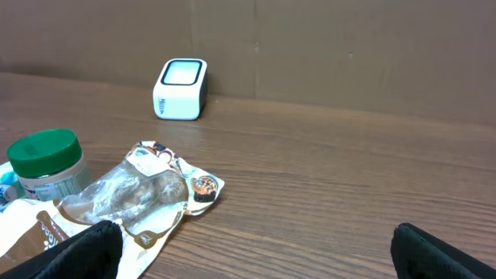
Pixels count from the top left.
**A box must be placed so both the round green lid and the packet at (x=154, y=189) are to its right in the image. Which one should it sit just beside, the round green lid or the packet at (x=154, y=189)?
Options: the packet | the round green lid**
the round green lid

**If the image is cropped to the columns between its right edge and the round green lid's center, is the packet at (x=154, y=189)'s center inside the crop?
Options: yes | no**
yes

